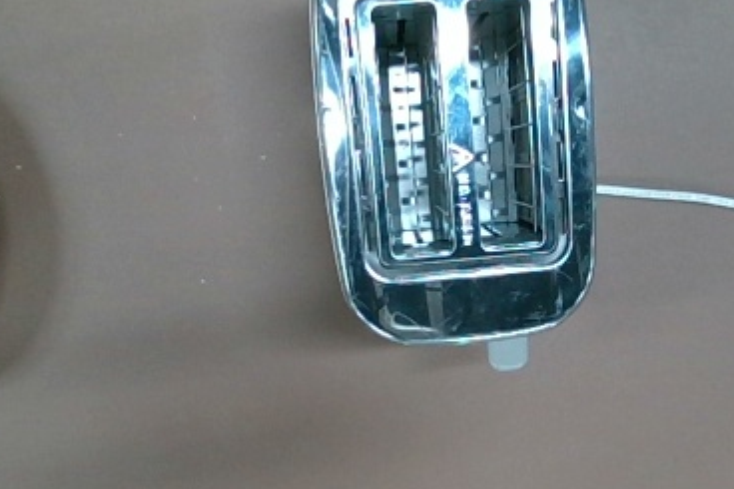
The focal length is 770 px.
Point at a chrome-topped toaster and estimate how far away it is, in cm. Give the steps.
Location: (453, 116)
Edges: (317, 130), (589, 108)
Apparent size = sqrt((589 - 317)^2 + (130 - 108)^2) = 273 px
Physical size: about 15.4 cm
Distance from the camera = focal length * physical size / apparent size = 770 * 15.4 / 273 = 43.4 cm
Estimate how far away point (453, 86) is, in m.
0.431
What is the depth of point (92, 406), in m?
0.636
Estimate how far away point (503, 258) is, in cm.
44.6
